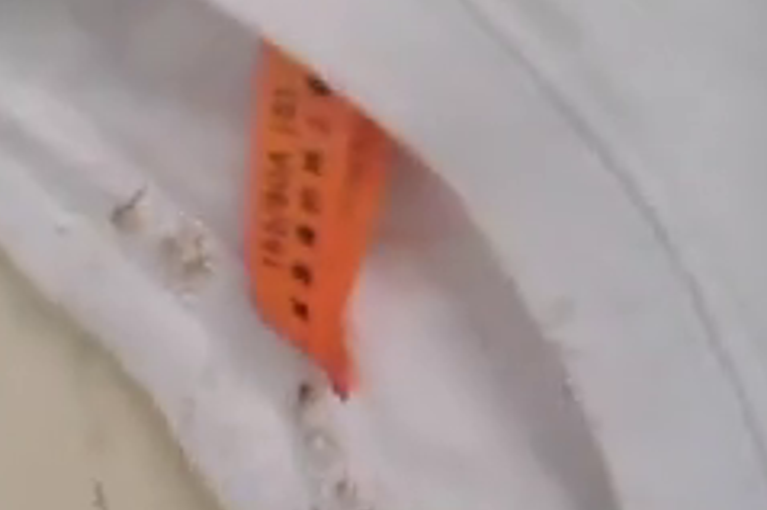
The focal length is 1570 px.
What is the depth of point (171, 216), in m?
0.223
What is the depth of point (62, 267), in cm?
23.6
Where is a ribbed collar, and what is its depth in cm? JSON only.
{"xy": [585, 251], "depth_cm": 18.7}
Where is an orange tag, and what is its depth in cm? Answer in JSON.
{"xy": [319, 200], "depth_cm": 19.9}
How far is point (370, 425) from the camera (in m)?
0.209
